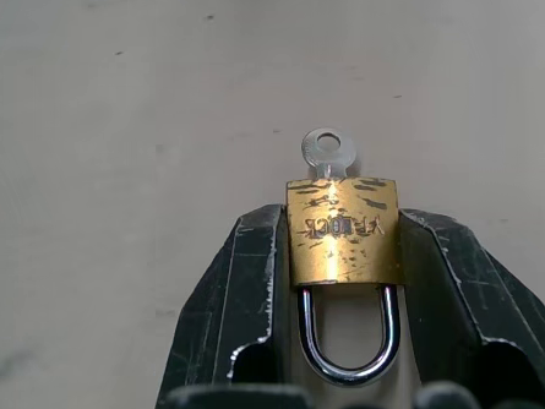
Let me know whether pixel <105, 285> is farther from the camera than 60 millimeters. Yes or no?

yes

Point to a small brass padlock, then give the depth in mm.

<343, 232>, 96 millimeters

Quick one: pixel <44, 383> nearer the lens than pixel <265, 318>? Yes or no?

no

